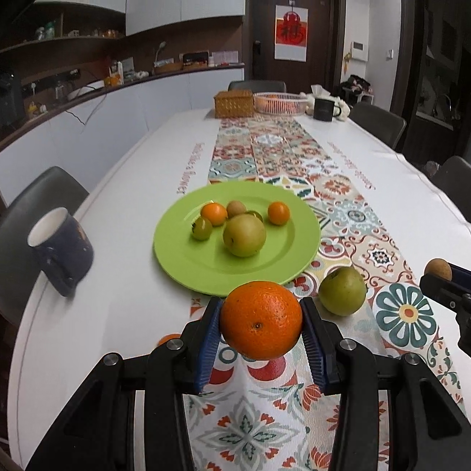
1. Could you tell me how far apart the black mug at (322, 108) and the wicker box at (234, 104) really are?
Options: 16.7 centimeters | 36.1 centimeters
36.1 centimeters
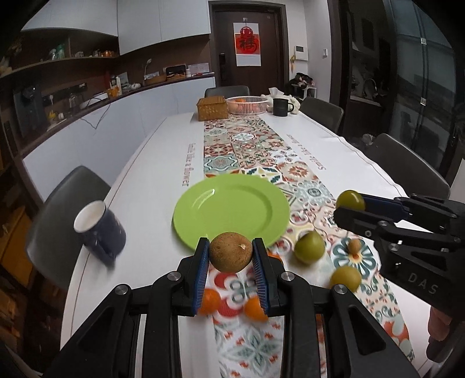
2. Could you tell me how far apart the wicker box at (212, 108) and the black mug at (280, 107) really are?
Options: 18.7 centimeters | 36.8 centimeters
36.8 centimeters
